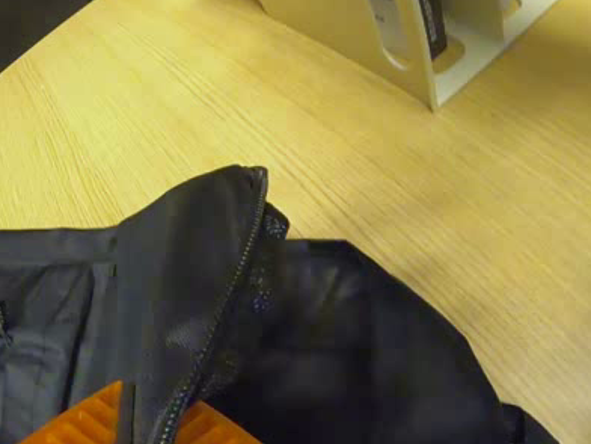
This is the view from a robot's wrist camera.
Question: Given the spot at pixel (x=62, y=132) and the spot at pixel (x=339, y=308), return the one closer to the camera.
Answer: the spot at pixel (x=339, y=308)

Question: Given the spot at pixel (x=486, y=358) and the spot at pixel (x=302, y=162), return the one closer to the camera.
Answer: the spot at pixel (x=486, y=358)

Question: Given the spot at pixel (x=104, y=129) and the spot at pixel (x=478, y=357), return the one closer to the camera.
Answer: the spot at pixel (x=478, y=357)

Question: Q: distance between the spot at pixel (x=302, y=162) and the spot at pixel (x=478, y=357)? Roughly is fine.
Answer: 190 mm

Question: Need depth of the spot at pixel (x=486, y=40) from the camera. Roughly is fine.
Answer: 341 mm

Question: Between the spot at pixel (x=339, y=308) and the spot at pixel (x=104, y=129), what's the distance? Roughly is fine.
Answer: 315 mm

